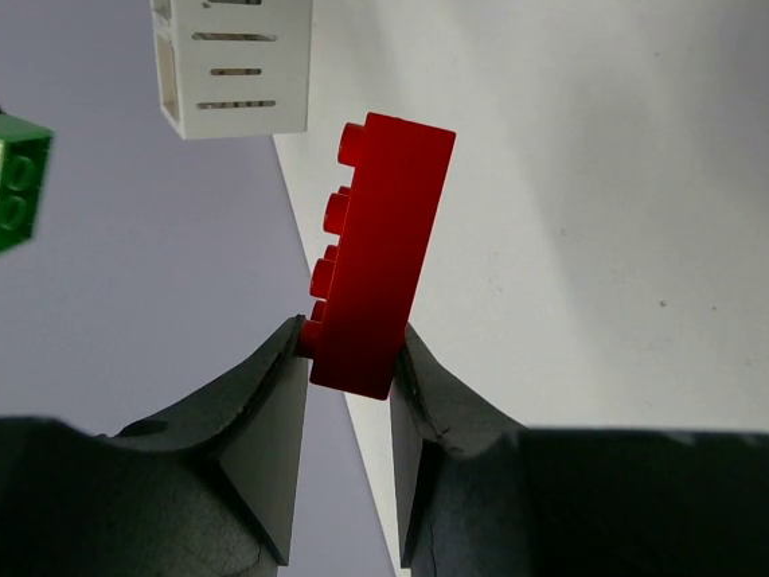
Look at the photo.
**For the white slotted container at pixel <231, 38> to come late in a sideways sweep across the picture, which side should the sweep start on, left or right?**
right

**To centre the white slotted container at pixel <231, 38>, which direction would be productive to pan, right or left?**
left

